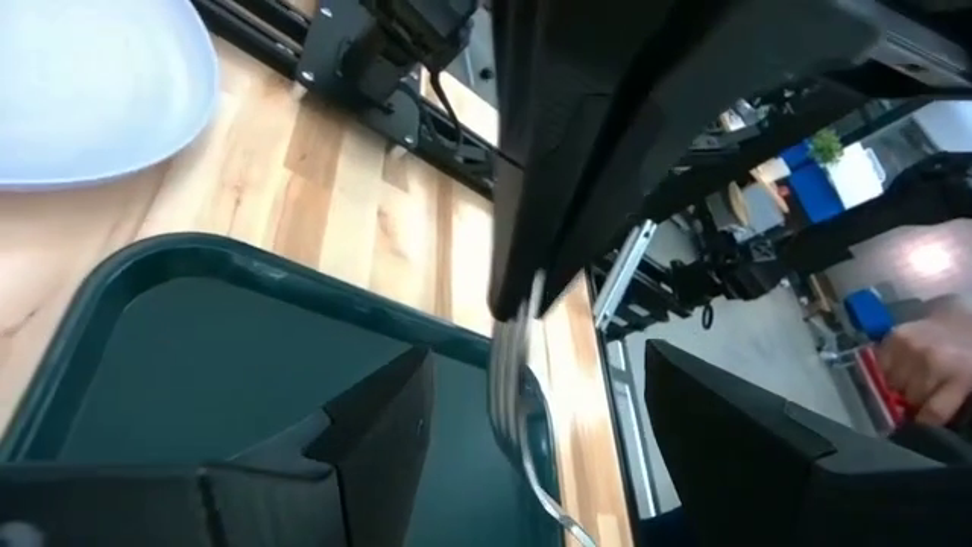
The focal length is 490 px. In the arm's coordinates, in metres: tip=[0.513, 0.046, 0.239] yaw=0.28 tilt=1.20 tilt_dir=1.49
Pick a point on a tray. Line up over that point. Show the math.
Tray: pixel (214, 339)
Spot straight below the gripper: (514, 376)
Error right in the picture ≈ -0.029 m
Error up in the picture ≈ 0.105 m
Picture right, in the arm's axes = (cos(yaw), sin(yaw)) = (cos(0.28), sin(0.28)) = (0.961, 0.276)
Picture up, in the arm's axes = (-sin(yaw), cos(yaw)) = (-0.276, 0.961)
Move = error right · picture right + error up · picture up = -0.029 · (0.961, 0.276) + 0.105 · (-0.276, 0.961) = (-0.057, 0.093) m
Target = tip + move = (0.513, 0.046) + (-0.057, 0.093) = (0.456, 0.139) m
Distance to move = √((-0.057)² + 0.093²) = 0.109 m
Lined up before the move (within 0.02 m)? 0.109 ≥ 0.02, so no
